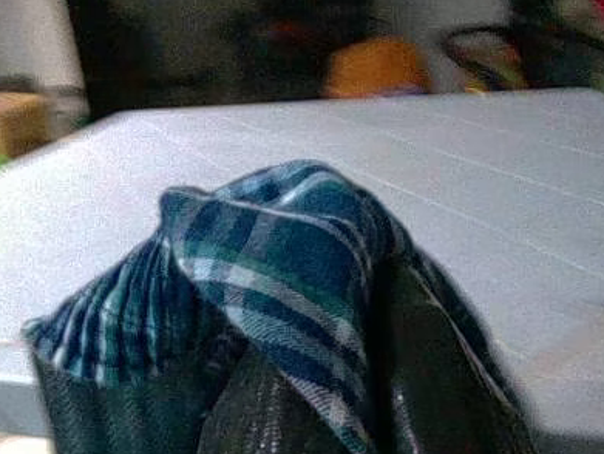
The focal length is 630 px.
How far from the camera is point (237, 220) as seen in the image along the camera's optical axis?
0.080 m

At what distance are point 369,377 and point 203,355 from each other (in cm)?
2.7

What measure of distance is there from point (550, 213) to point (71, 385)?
0.485 m

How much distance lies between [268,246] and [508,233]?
43.3 cm

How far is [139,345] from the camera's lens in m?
0.084

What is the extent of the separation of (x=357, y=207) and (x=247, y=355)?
0.026 m

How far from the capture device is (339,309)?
0.223 ft

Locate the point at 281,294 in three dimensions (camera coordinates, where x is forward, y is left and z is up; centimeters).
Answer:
(7.0, 0.2, -0.8)

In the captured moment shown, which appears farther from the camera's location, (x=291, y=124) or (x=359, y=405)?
(x=291, y=124)

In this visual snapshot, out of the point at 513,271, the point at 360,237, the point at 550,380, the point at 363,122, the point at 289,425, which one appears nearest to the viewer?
the point at 289,425

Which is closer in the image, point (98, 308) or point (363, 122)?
point (98, 308)

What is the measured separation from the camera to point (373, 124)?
34.71 inches

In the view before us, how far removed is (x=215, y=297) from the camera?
7.6 cm

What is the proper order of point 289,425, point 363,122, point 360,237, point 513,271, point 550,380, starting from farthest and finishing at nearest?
point 363,122 → point 513,271 → point 550,380 → point 360,237 → point 289,425

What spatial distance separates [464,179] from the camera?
0.603 metres

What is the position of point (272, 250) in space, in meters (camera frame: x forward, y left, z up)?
(0.073, 0.003, -0.003)

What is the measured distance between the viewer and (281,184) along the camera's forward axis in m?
0.096

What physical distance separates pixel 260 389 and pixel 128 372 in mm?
26

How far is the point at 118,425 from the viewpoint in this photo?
0.085 meters

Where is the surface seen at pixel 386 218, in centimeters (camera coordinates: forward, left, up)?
(9.4, -1.3, 0.1)

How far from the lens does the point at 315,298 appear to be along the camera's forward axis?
6.8 cm

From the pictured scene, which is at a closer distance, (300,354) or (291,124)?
(300,354)

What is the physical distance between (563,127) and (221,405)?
2.739ft
